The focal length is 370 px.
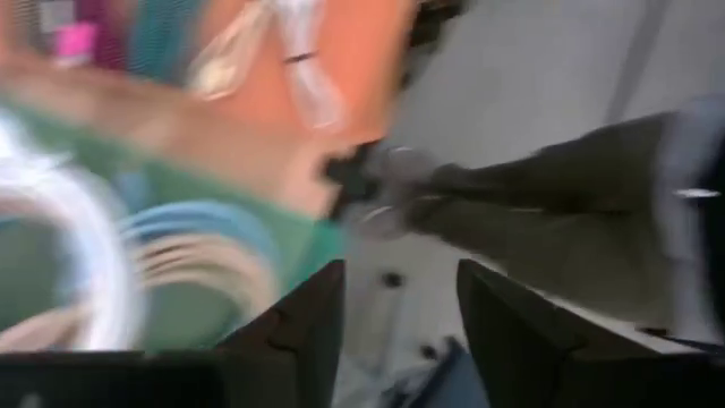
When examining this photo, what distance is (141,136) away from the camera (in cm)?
25.0

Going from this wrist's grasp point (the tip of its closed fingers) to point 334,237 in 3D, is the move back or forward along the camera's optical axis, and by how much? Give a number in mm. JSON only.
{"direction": "forward", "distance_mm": 184}

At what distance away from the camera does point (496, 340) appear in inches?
3.16

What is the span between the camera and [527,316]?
70 mm

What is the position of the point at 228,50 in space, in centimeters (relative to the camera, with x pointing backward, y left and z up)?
(-27.1, 10.2, 11.7)

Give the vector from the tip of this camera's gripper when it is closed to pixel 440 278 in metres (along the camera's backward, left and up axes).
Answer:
(-0.989, -0.213, -0.192)

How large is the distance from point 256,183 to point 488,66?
3.191 feet

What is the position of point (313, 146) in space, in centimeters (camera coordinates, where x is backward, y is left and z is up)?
(-31.1, 4.4, 5.2)

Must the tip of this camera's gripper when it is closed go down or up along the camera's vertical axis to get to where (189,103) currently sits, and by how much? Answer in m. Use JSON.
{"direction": "up", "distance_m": 0.095}

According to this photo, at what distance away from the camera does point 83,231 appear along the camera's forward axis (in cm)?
20.3

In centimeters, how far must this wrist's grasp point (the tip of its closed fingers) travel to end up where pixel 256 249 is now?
18.8

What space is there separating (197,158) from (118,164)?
5.0 centimetres

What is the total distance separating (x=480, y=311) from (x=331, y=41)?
0.911ft

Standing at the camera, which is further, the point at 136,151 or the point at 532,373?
the point at 136,151

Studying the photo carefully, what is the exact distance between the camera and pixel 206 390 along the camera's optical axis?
0.037 metres

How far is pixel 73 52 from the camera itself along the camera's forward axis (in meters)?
0.231

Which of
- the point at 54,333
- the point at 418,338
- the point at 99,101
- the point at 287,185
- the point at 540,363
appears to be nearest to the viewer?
the point at 540,363

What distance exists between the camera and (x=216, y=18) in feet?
0.869

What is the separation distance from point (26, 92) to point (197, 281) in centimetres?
15.6

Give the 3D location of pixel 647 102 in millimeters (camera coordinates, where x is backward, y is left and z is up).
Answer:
(-1253, -973, 363)

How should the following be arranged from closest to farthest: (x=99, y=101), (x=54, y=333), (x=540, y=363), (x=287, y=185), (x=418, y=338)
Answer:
(x=540, y=363) < (x=54, y=333) < (x=99, y=101) < (x=287, y=185) < (x=418, y=338)

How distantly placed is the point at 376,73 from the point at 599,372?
1.026ft

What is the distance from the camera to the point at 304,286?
86 millimetres

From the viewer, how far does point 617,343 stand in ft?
0.195

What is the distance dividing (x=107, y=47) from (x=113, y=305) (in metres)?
0.166

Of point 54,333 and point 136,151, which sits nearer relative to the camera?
point 54,333
